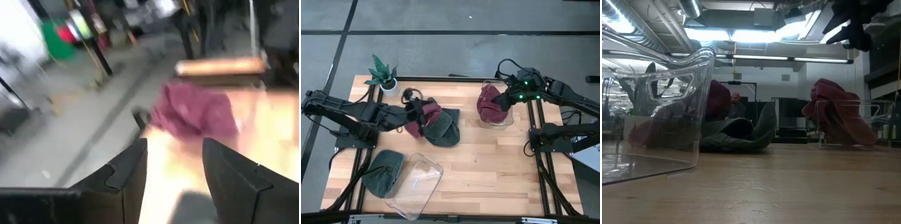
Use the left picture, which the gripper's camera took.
[INFO] dist the blurred maroon hat at 193,115 to the surface at 30,132 (meters): 3.21
[INFO] distance from camera to the surface at 211,69 (meters): 0.83
[INFO] true distance the surface at 46,143 to the surface at 21,162 (meters): 0.35
[INFO] measured depth of the surface at 21,162 (meters): 2.54
